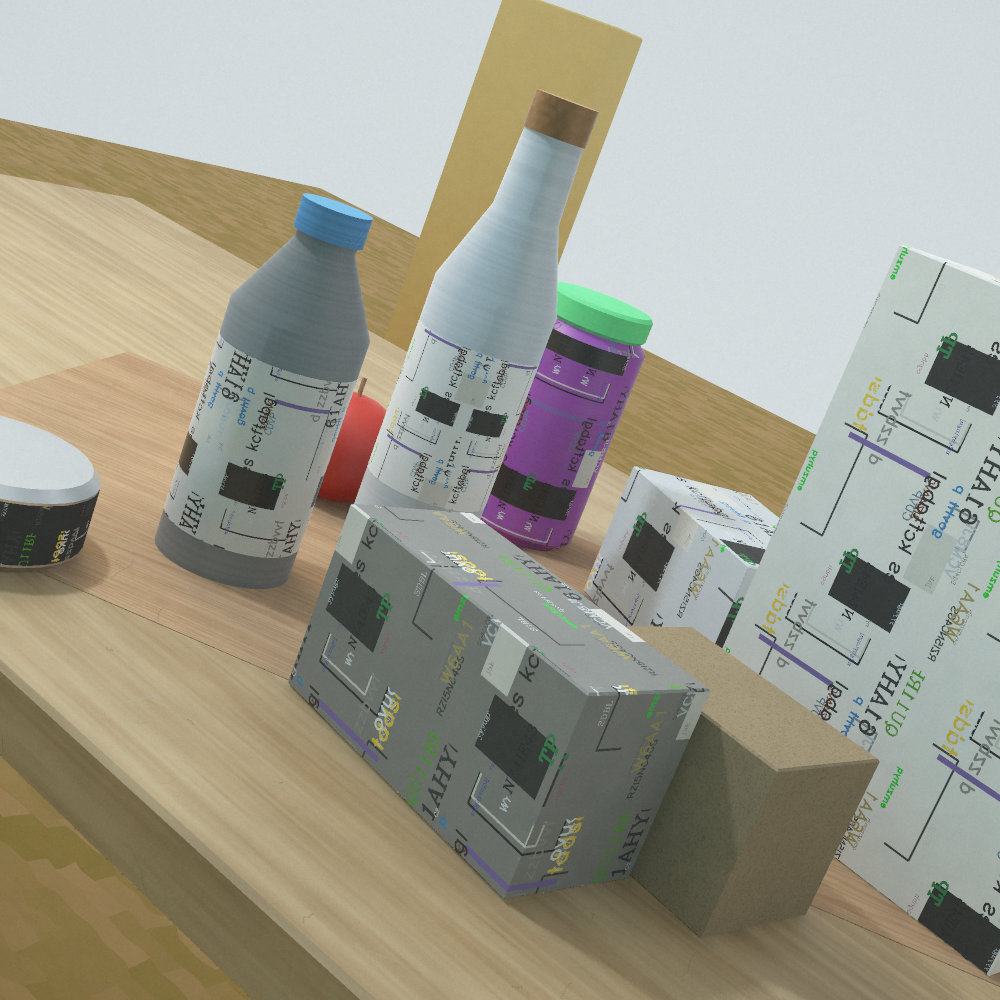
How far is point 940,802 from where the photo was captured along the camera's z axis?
0.56 meters

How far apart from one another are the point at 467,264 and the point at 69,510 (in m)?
0.21

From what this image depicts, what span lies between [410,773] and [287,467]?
16.2cm

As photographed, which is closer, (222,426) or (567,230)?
(222,426)

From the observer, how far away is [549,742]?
0.47 meters

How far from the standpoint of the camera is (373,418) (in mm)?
762

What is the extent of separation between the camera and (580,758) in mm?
470

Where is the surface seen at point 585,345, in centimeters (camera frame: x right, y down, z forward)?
(4.5, -8.1, 78.7)

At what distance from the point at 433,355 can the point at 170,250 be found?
608 millimetres

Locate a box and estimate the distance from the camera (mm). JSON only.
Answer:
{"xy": [494, 698], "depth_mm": 487}

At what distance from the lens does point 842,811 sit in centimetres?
52.2

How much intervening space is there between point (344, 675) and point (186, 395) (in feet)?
1.21

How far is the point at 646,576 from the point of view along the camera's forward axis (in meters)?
0.74

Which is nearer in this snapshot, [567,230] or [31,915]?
[31,915]

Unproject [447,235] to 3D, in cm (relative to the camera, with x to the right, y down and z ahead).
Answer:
(-13.3, -66.8, 381.6)

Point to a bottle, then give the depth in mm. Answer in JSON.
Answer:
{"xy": [482, 330], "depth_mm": 677}

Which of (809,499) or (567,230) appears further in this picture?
(567,230)

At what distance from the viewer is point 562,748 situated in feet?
1.52

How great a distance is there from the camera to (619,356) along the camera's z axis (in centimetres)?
79.3
